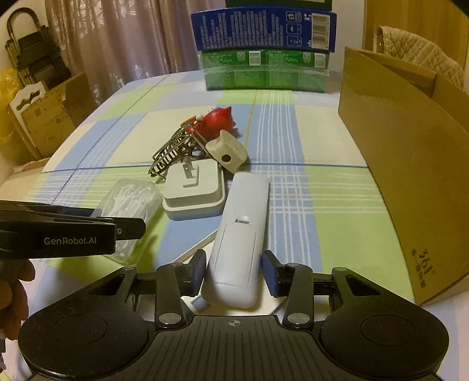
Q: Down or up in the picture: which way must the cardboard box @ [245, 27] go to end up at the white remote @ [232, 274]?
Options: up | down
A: down
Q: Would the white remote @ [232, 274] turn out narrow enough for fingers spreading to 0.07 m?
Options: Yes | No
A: Yes
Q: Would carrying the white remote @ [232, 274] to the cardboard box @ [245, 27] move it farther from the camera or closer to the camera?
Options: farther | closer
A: farther
